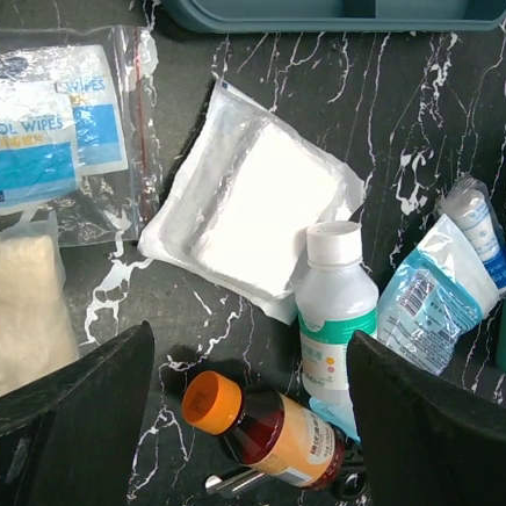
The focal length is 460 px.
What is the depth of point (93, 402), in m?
0.10
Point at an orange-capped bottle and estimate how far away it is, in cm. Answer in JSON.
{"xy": [273, 431], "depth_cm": 23.3}
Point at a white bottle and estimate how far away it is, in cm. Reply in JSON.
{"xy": [333, 306], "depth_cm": 23.8}
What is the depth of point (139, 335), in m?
0.14
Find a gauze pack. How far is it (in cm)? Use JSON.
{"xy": [251, 214], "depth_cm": 23.0}
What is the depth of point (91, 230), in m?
0.20
